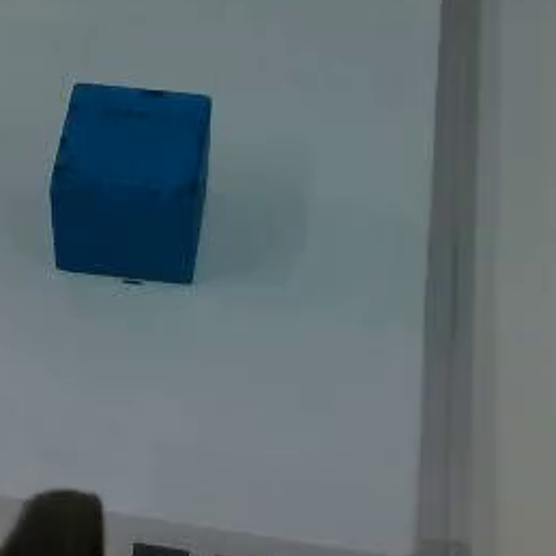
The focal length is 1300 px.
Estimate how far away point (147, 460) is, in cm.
42.5
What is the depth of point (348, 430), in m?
0.430
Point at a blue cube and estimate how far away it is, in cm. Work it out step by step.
Position in the image: (127, 192)
Endpoints: (119, 275), (137, 91)
Apparent span = √((137 - 119)² + (275 - 91)²) = 185 px
Real span ≈ 6.6 cm
Distance = focal length × real span / apparent span = 1300 × 6.6 / 185 = 46.4 cm
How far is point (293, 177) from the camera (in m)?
0.501
